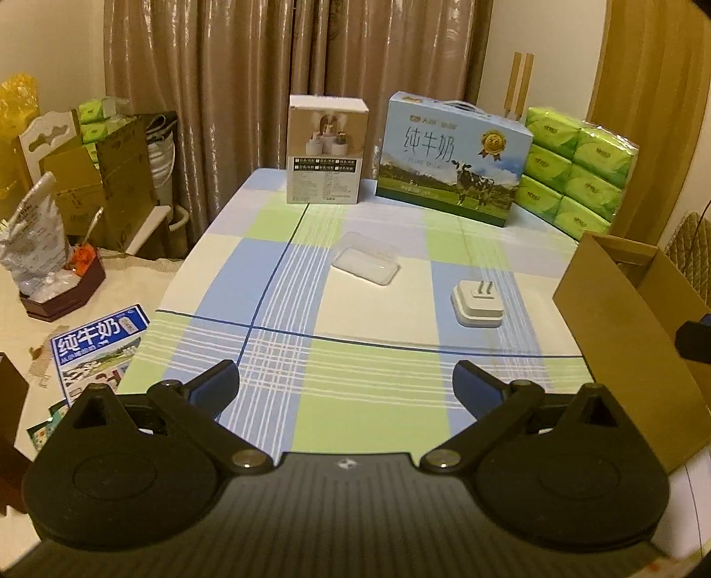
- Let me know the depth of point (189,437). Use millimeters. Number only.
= 65
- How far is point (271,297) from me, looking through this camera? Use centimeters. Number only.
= 39.6
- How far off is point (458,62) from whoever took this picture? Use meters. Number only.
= 1.112
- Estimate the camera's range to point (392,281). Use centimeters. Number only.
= 44.3
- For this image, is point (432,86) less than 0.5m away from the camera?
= Nope
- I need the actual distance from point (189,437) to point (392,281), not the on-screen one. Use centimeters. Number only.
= 39.2
